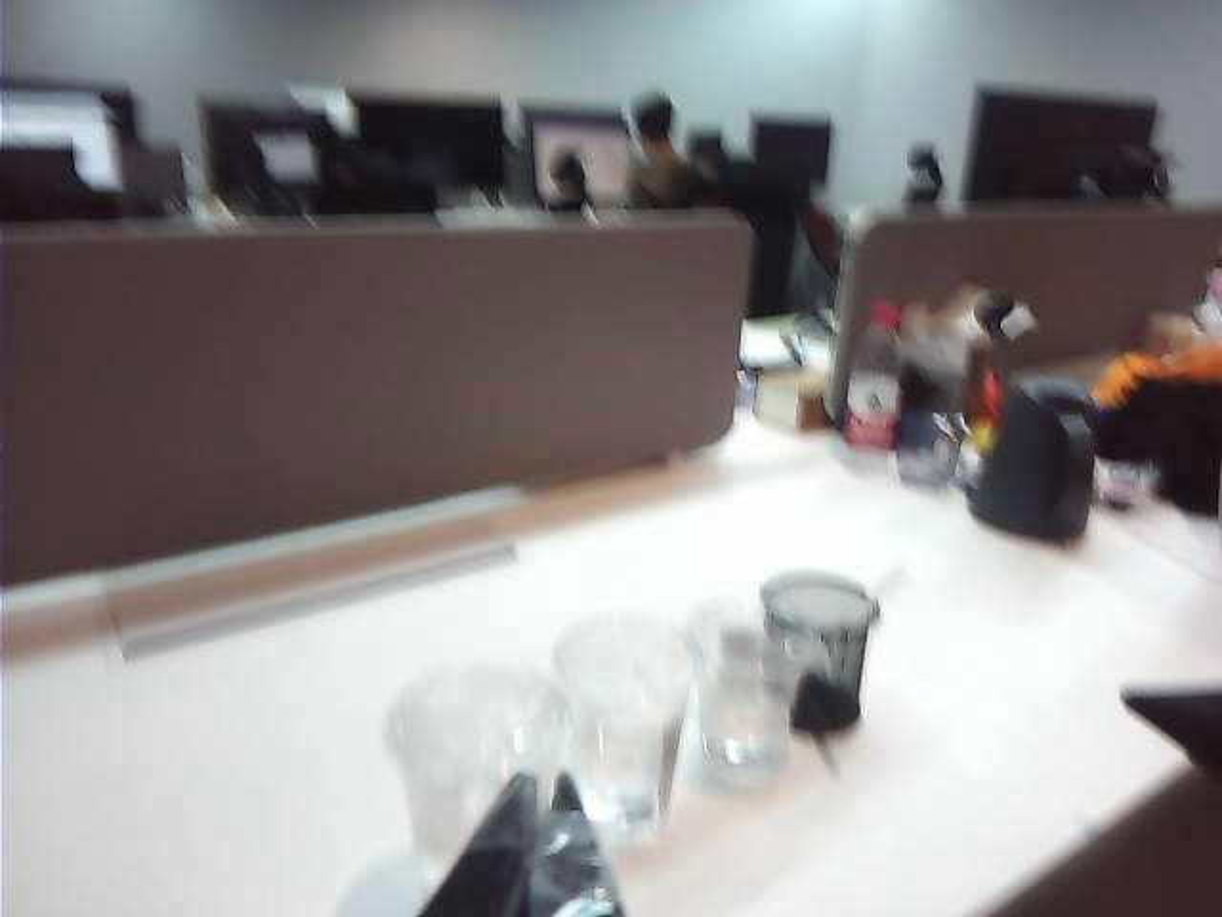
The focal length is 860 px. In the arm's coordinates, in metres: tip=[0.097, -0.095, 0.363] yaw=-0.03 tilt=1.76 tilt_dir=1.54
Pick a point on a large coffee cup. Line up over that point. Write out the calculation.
Large coffee cup: pixel (470, 755)
Spot straight below the gripper: below the image
Gap right in the image ≈ -0.069 m
Gap up in the image ≈ 0.274 m
Image right, in the arm's axes = (cos(yaw), sin(yaw)) = (cos(-0.03), sin(-0.03)) = (1.000, -0.030)
Image up, in the arm's axes = (-sin(yaw), cos(yaw)) = (0.030, 1.000)
Move = gap right × image right + gap up × image up = -0.069 × (1.000, -0.030) + 0.274 × (0.030, 1.000) = (-0.061, 0.276) m
New position = tip + move = (0.097, -0.095) + (-0.061, 0.276) = (0.036, 0.181) m
Length of the move = √((-0.061)² + 0.276²) = 0.283 m
Lined up to begin with (within 0.02 m)? 0.283 ≥ 0.02, so no
